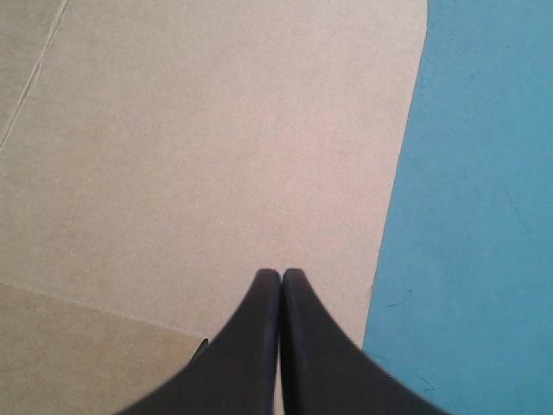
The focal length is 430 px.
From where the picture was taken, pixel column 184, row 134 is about 31.7 cm away.
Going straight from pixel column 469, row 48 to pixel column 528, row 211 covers 13.7 cm.
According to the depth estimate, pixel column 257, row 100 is 32.8 cm from the camera.
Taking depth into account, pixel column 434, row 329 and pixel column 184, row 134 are 22.4 cm apart.
